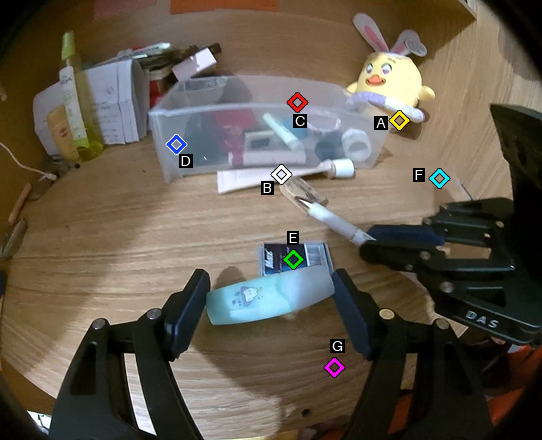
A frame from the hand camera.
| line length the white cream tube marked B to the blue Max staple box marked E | 9.2 centimeters |
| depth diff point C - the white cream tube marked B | 10.7 centimeters |
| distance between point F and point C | 28.0 centimeters |
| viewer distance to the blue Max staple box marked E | 14.1 centimeters |
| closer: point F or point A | point F |
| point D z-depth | 16.9 centimeters |
